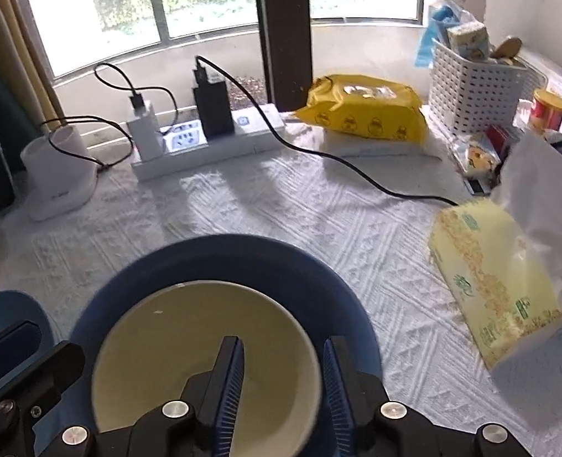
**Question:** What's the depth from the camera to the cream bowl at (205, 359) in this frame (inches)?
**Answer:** 7.5in

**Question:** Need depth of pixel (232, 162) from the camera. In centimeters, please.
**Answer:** 38.7cm

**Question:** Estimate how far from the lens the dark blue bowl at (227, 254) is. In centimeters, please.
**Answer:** 20.0cm

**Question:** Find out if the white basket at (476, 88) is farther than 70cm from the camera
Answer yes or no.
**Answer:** No

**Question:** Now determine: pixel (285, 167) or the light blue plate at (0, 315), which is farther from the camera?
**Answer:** Pixel (285, 167)

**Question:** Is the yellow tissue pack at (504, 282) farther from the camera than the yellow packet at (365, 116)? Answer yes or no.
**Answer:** No

